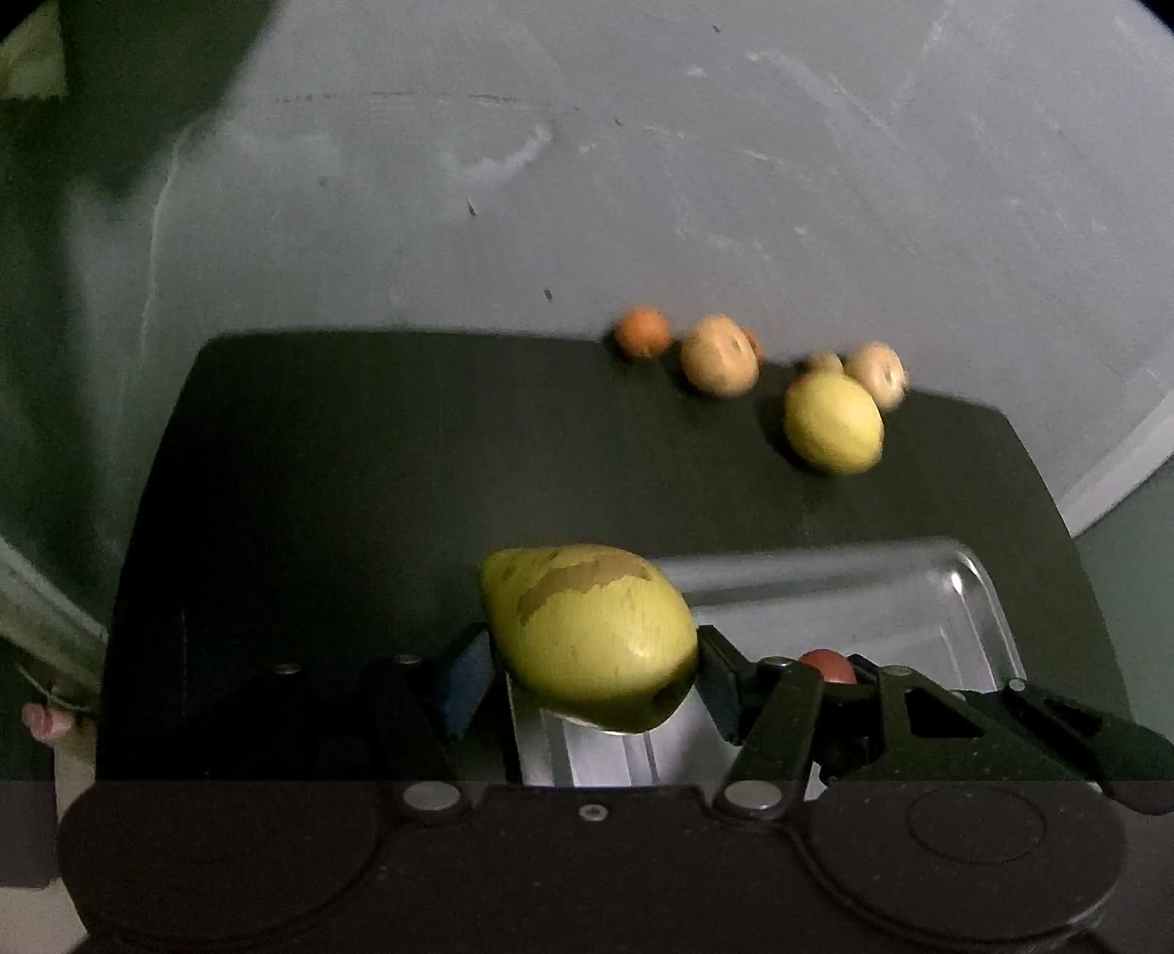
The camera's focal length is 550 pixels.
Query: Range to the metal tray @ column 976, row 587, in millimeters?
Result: 292 mm
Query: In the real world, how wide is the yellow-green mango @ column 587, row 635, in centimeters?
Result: 5.3 cm
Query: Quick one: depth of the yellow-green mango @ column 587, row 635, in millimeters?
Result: 128 mm
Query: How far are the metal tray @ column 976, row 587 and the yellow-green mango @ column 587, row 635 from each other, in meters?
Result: 0.287 m
